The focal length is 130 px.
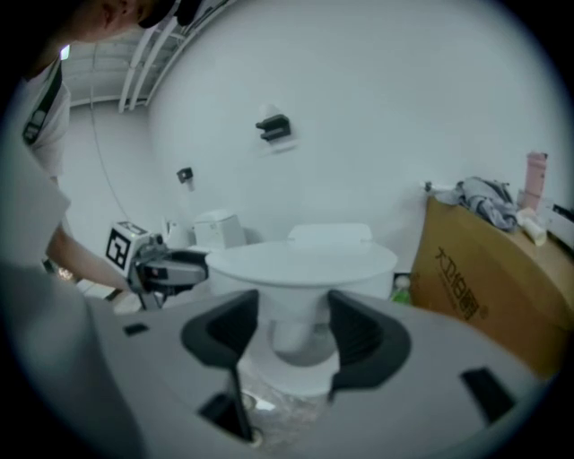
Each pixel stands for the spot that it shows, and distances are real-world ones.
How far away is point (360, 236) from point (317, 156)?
1.592ft

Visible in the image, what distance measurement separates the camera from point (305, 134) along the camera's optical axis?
2.211ft

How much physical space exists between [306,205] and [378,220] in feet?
1.490

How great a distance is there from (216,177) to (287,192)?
2.276ft

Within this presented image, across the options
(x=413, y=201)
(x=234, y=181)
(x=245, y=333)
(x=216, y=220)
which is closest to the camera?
(x=245, y=333)

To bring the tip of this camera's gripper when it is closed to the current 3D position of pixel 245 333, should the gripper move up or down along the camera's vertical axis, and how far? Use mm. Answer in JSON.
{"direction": "down", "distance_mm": 30}

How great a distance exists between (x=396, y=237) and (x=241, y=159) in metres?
1.166

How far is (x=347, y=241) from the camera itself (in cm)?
55.4

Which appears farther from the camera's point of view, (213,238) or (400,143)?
(213,238)

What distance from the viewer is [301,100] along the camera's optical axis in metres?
0.590

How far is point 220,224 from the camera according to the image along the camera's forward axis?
2.661 ft

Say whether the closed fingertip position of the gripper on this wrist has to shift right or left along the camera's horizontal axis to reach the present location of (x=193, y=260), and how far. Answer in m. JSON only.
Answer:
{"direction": "left", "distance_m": 0.192}

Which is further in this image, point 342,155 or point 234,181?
point 234,181

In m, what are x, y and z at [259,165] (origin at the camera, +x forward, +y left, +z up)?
(0.865, 0.211, 0.411)

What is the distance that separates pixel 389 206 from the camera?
654mm

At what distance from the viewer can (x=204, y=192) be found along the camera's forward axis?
1.223 m

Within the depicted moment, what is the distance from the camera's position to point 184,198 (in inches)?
57.13

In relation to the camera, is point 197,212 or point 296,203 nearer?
point 296,203

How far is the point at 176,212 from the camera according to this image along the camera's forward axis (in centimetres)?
172.2

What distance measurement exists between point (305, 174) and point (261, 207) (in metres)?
0.423

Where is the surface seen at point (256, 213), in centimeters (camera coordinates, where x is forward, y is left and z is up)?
(105.7, 27.6, 9.4)

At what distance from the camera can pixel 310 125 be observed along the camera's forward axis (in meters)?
0.638

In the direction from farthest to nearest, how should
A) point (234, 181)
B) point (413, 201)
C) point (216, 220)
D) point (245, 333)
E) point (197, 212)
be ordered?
point (197, 212) > point (234, 181) > point (216, 220) > point (413, 201) > point (245, 333)

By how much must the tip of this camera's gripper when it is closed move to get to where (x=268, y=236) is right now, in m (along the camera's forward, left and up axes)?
(0.995, 0.174, -0.036)

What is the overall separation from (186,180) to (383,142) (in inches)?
68.01

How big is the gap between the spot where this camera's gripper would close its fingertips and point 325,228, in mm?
629

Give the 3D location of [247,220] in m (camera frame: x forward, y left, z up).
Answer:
(1.123, 0.364, 0.046)
